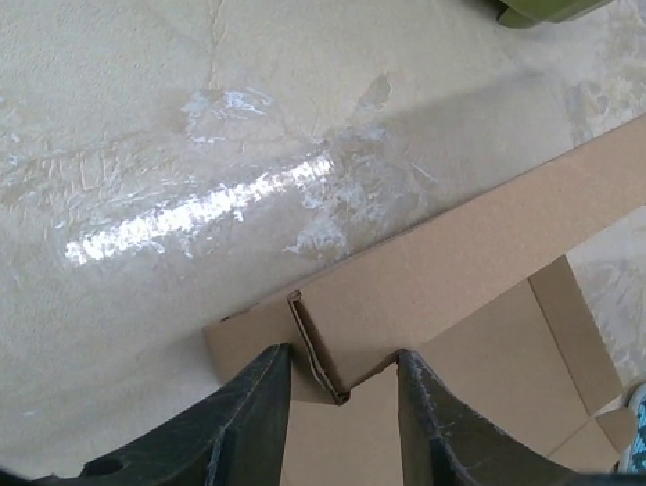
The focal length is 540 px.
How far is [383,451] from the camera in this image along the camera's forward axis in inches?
11.01

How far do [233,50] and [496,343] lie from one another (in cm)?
21.9

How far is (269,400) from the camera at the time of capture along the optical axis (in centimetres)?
11.2

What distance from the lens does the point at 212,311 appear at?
10.06 inches

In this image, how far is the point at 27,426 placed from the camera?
220 millimetres

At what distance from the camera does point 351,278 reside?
14.3 cm

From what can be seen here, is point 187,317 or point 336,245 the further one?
point 336,245

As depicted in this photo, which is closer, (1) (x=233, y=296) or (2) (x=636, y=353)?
(1) (x=233, y=296)

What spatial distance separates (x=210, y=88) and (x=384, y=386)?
0.573 ft

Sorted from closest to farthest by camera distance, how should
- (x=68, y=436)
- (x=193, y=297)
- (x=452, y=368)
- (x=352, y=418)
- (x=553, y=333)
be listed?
1. (x=68, y=436)
2. (x=193, y=297)
3. (x=352, y=418)
4. (x=452, y=368)
5. (x=553, y=333)

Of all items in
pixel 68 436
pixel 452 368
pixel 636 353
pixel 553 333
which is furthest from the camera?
pixel 636 353

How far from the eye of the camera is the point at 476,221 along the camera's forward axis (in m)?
0.16

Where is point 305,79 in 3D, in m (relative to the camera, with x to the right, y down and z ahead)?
(-0.009, -0.085, 0.290)

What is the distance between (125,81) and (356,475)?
0.719 feet

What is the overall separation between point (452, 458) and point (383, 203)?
0.23 metres

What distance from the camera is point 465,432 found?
0.08 meters

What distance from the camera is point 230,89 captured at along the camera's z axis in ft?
0.89

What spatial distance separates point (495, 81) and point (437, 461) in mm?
320

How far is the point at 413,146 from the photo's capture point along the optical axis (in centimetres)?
31.4

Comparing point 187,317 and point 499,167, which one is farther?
point 499,167

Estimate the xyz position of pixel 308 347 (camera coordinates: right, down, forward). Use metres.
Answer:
(-0.004, 0.027, 0.138)

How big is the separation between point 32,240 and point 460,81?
0.819ft

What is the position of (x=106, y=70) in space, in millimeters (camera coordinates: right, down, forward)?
(-95, -76, 249)
